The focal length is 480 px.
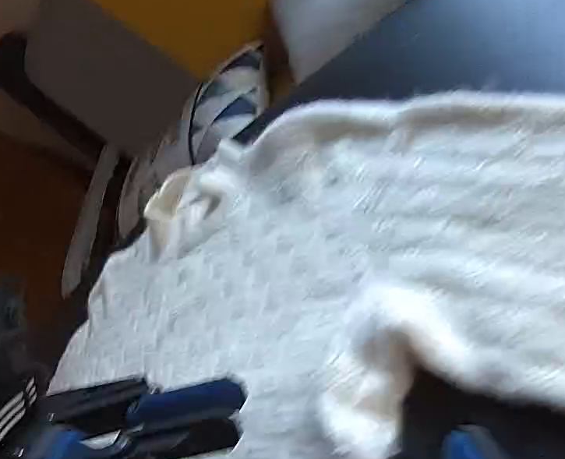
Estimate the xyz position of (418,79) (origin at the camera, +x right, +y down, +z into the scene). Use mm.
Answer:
(84, -94, 279)

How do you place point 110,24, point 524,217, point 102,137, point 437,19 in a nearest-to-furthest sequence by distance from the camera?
point 524,217 < point 437,19 < point 110,24 < point 102,137

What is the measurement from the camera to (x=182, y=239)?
420 millimetres

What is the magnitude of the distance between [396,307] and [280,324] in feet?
0.269

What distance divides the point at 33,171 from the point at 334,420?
1.721 meters

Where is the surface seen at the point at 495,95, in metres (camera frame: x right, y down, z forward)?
(0.107, -0.070, 0.220)

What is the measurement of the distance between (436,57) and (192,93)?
798mm

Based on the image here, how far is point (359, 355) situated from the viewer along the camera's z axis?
0.675 ft

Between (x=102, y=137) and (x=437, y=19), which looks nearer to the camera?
(x=437, y=19)

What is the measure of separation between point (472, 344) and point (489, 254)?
3.9 cm

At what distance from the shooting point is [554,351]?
14.2 cm

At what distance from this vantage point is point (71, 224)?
64.49 inches

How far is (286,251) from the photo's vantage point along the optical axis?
292 mm

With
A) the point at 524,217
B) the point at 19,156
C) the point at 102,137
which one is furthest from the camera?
the point at 19,156

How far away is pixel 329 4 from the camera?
64.6 cm

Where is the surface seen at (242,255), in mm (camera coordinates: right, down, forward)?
(-28, 18, 332)

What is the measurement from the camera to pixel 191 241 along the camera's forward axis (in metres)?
0.406

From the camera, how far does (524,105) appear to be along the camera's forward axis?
0.648ft

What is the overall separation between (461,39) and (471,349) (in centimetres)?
18.9

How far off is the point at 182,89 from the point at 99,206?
389mm

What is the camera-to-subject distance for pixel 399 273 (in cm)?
21.6

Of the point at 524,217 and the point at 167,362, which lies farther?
the point at 167,362

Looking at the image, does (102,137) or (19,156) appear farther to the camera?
(19,156)
